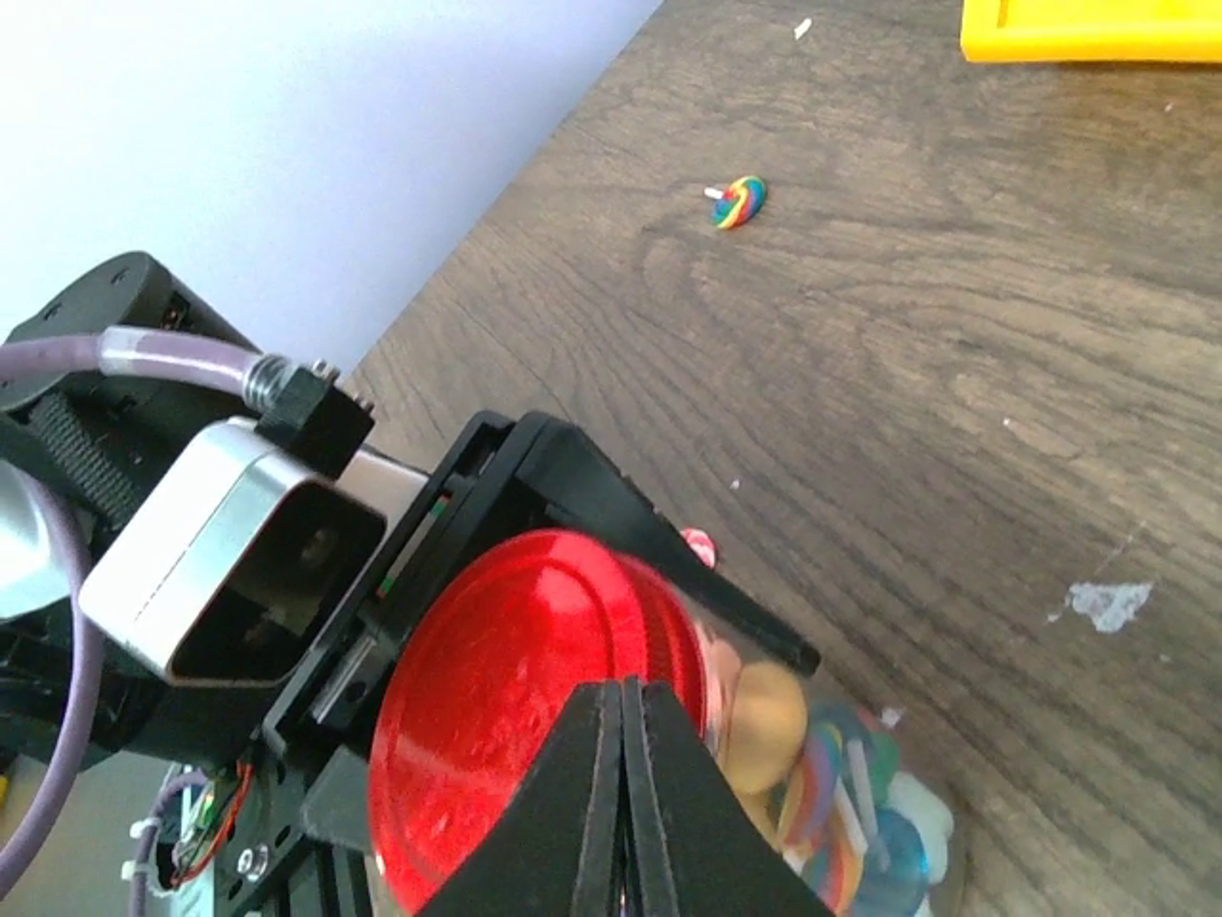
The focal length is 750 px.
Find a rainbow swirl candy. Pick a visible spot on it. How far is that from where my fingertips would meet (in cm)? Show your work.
Where the fingertips would meet: pixel (619, 727), depth ≈ 9.5 cm
Rainbow swirl candy: pixel (739, 201), depth ≈ 34.6 cm
Forward = object depth − fingertip depth = 34.6 − 9.5 = 25.1 cm
Right of the fingertips ≈ 6.0 cm
Down from the fingertips ≈ -15.4 cm
Distance = √(forward² + right² + down²) = √(25.1² + 6.0² + (-15.4)²) = 30.1 cm
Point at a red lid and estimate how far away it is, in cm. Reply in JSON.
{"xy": [554, 612], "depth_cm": 13.0}
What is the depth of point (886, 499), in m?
0.229
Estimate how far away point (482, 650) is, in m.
0.138
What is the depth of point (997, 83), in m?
0.285
